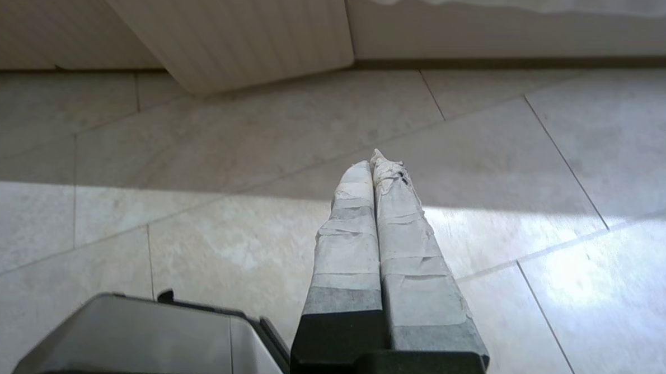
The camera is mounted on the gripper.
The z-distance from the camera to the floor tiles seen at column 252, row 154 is 90.1 cm.
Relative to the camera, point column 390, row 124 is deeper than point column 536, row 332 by 22.4 cm.
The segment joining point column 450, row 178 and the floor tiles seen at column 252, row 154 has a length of 47.4 cm.
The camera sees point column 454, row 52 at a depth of 83.5 cm.
